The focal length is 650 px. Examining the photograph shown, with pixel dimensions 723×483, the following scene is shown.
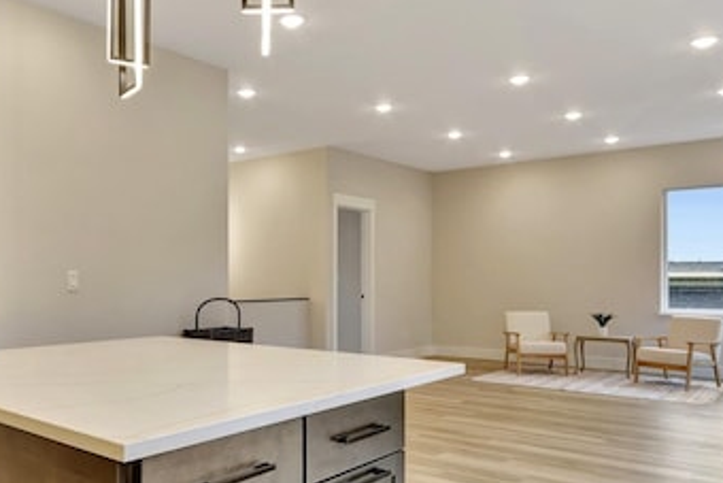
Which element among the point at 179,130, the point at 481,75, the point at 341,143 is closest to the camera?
the point at 179,130

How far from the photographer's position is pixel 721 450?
480cm

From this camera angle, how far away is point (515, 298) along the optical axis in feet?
30.9

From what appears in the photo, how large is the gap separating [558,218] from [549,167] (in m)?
0.70

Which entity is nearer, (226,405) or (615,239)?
(226,405)

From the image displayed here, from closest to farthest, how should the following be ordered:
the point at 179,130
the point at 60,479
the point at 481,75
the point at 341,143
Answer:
the point at 60,479 < the point at 179,130 < the point at 481,75 < the point at 341,143

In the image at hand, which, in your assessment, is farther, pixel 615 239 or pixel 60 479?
pixel 615 239

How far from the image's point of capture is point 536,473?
4028 millimetres

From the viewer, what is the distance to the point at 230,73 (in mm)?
4996

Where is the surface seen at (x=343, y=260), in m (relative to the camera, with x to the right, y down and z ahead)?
(-0.28, 0.27, 8.68)

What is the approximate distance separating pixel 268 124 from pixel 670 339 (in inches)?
195

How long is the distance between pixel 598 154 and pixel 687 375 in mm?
3086

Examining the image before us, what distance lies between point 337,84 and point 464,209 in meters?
4.85

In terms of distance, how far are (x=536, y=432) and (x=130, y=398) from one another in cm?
429

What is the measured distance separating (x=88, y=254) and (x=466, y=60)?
3091 millimetres

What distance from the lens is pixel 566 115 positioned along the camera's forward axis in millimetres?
6917

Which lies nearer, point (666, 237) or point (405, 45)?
point (405, 45)

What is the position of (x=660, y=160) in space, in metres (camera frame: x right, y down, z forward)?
(3.50, -0.94, 8.67)

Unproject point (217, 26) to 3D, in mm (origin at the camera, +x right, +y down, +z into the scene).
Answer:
(-919, -1351, 4068)

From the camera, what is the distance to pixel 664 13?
434 cm

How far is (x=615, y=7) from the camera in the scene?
13.8 ft

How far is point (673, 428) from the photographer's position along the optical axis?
541 centimetres

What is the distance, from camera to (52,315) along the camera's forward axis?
347cm
